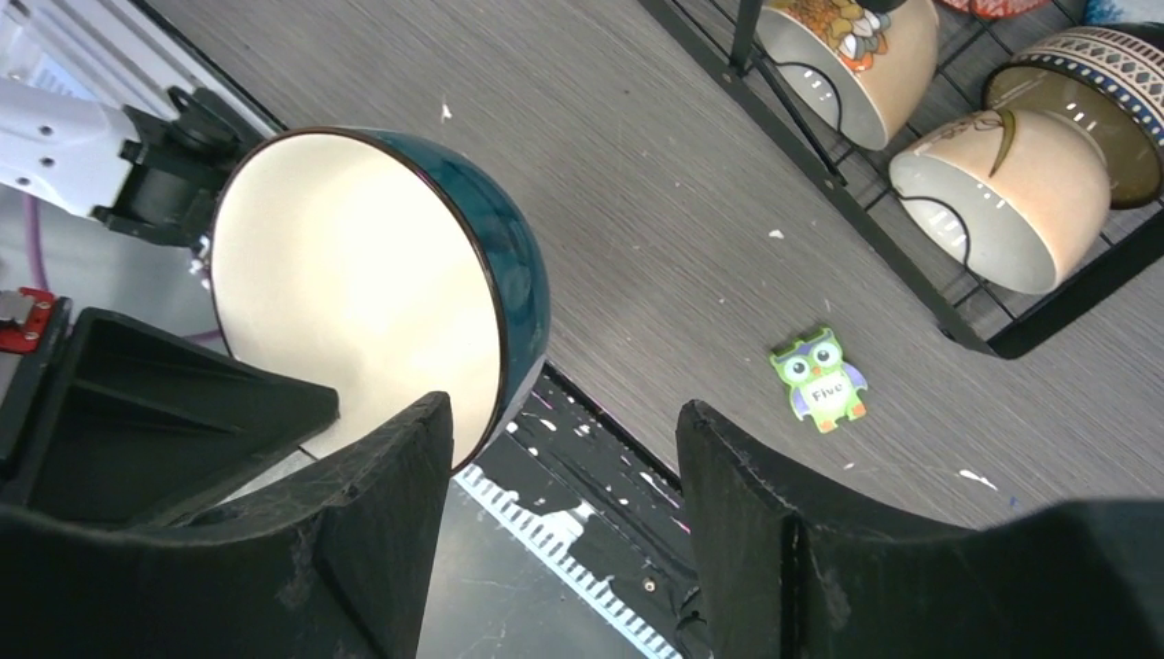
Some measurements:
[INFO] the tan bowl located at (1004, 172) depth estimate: 300 millimeters
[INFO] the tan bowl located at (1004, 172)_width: 99 millimeters
